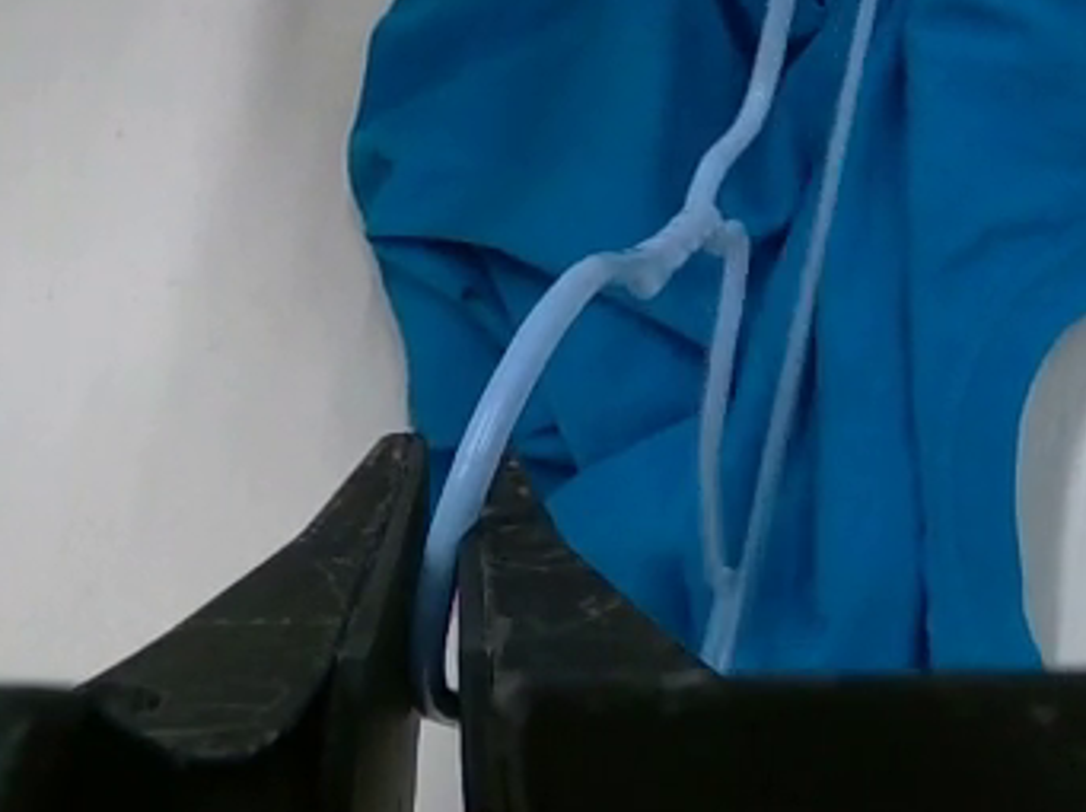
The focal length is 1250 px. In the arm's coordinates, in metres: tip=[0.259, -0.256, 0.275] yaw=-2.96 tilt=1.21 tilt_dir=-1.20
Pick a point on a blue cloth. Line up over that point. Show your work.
Blue cloth: at (1058, 122)
Spot straight below the gripper: (821, 585)
Gap right in the picture ~ 0.074 m
Gap up in the picture ~ 0.125 m
Picture right, in the arm's axes = (cos(yaw), sin(yaw)) = (cos(-2.96), sin(-2.96)) = (-0.984, -0.181)
Picture up, in the arm's axes = (-sin(yaw), cos(yaw)) = (0.181, -0.984)
Move = gap right * picture right + gap up * picture up = 0.074 * (-0.984, -0.181) + 0.125 * (0.181, -0.984) = (-0.050, -0.136) m
Goal = tip + move = (0.259, -0.256) + (-0.050, -0.136) = (0.209, -0.392) m
Length of the move = sqrt((-0.050)**2 + (-0.136)**2) = 0.145 m
Lined up already (within 0.02 m)? 0.145 >= 0.02, so no
